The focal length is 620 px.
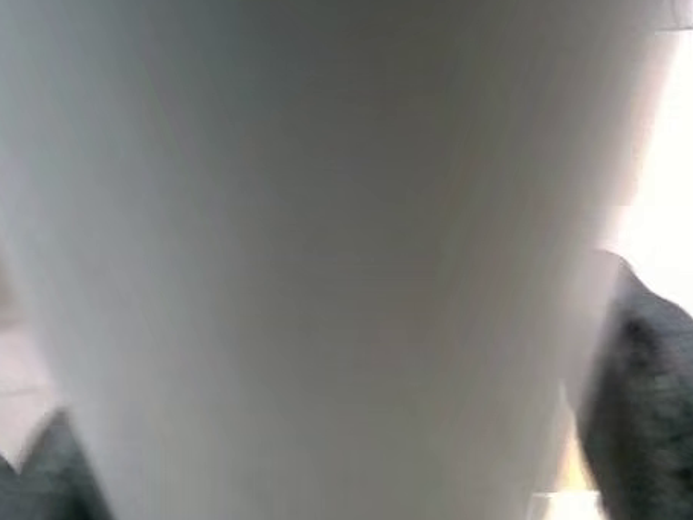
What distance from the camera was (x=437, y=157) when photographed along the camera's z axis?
45 millimetres

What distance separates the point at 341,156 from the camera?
0.144 ft

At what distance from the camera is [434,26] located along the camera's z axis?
43mm

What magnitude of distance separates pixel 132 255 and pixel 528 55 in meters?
0.04

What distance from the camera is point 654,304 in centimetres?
6.6

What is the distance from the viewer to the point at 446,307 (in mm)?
52

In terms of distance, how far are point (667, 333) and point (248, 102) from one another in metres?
0.05

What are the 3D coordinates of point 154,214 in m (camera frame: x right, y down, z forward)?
(-0.015, -0.004, 0.050)

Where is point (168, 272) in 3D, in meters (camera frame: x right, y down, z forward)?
(-0.015, 0.001, 0.052)

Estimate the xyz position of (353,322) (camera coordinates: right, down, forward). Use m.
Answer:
(0.001, 0.005, 0.052)

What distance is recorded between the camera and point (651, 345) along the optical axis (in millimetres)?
64

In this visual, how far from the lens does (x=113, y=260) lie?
54mm

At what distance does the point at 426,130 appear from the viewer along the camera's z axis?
0.04 meters

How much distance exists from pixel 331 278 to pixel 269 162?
10 millimetres

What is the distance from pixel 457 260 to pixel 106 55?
0.03m

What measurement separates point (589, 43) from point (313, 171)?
0.87 inches

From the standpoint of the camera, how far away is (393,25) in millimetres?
42

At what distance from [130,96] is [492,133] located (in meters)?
0.03
